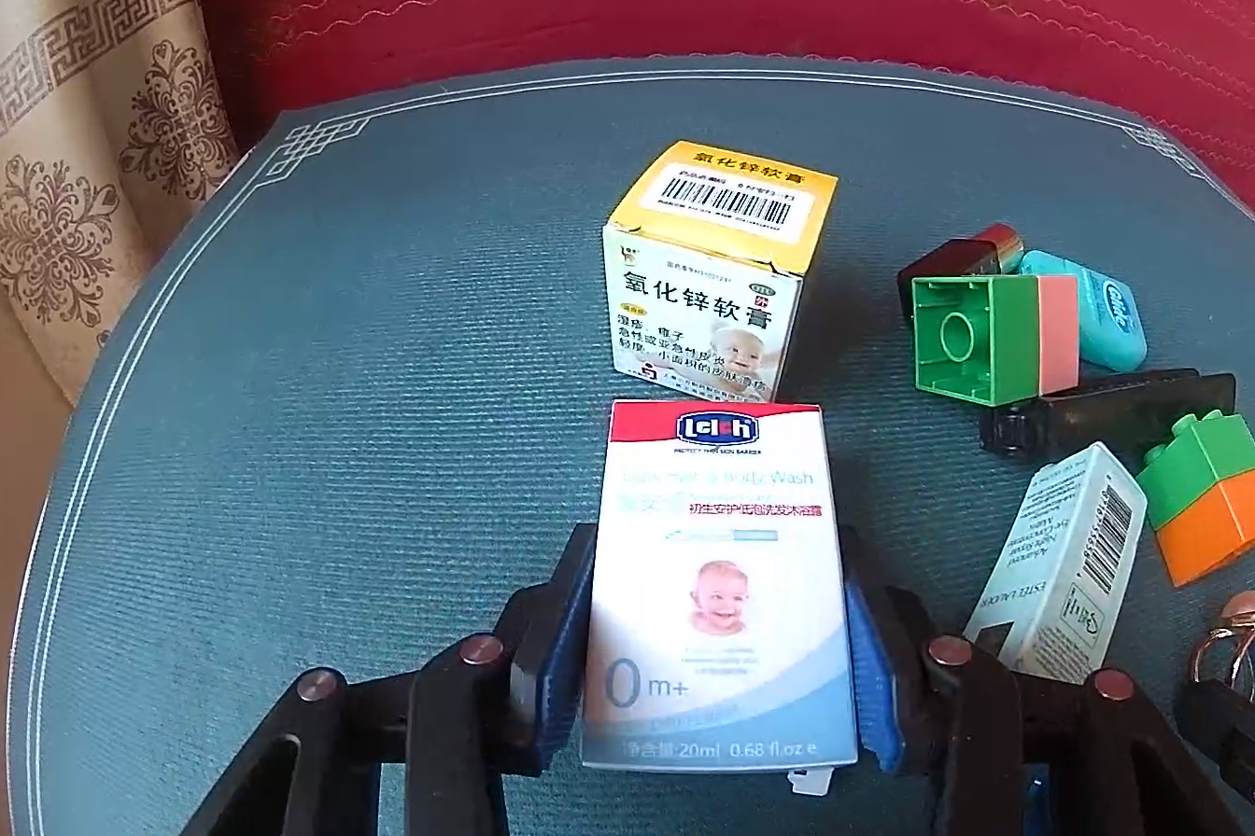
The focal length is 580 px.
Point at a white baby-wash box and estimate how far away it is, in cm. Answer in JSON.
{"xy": [716, 665], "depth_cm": 8.8}
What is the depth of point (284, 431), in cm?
14.1
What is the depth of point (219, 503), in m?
0.123
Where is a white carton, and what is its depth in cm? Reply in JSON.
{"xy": [1048, 606], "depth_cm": 9.1}
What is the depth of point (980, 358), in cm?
13.2
